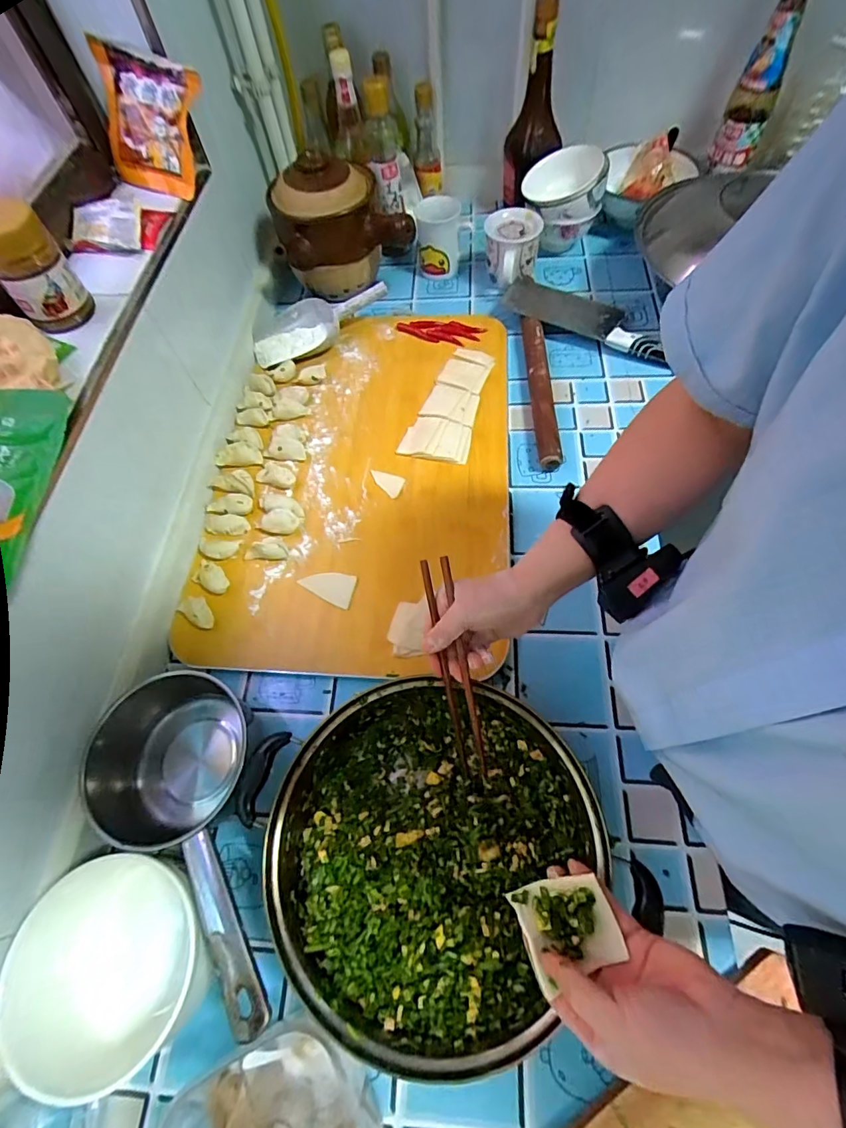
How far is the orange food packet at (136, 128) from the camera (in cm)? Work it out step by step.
Edges: (87, 35), (192, 200)
Actual size ≈ 23.5 cm
Apparent size = √((192 - 87)² + (200 - 35)²) = 196 px
Focal length ≈ 470 px
Depth = focal length × actual size / apparent size = 470 × 23.5 / 196 = 56.4 cm
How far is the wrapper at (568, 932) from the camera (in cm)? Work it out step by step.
Edges: (509, 893), (552, 1003)
Actual size ≈ 8.1 cm
Apparent size = √((552 - 509)² + (1003 - 893)²) = 118 px
Depth = focal length × actual size / apparent size = 470 × 8.1 / 118 = 32.3 cm
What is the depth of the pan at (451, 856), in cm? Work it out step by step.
Edges: (435, 679), (435, 1084)
Actual size ≈ 35.6 cm
Apparent size = 1084 - 679 = 405 px
Depth = focal length × actual size / apparent size = 470 × 35.6 / 405 = 41.3 cm
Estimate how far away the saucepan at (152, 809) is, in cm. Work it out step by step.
Edges: (207, 673), (238, 1041)
Actual size ≈ 33.0 cm
Apparent size = √((238 - 207)² + (1041 - 673)²) = 369 px
Depth = focal length × actual size / apparent size = 470 × 33.0 / 369 = 42.0 cm
